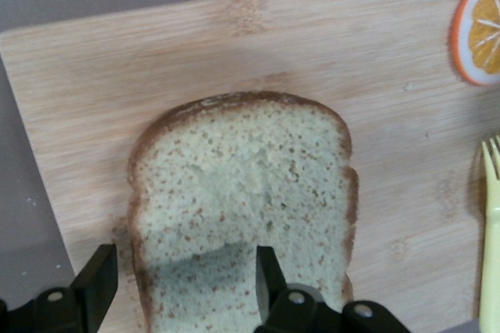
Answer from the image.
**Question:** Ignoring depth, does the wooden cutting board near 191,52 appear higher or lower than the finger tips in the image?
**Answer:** Higher.

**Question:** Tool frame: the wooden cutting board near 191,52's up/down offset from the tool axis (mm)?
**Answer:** Up by 96mm.

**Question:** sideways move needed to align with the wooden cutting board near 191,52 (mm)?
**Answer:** Right by 2mm.

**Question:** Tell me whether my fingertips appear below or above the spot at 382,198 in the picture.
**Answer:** Below.

